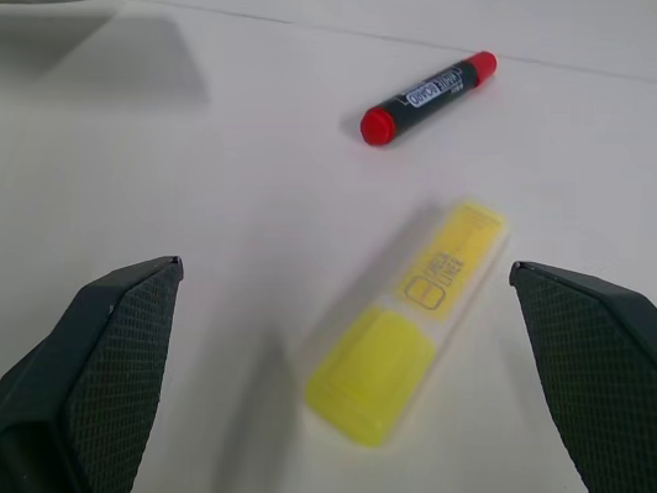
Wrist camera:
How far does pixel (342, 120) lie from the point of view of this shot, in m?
Looks like 0.245m.
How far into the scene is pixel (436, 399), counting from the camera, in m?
It's about 0.141m away.
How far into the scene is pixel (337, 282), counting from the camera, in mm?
It's 168mm away.
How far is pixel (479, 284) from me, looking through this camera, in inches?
It's 7.0in away.
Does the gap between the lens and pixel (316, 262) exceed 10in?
Nope.
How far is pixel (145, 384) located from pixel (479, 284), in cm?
Estimated: 13.0cm.
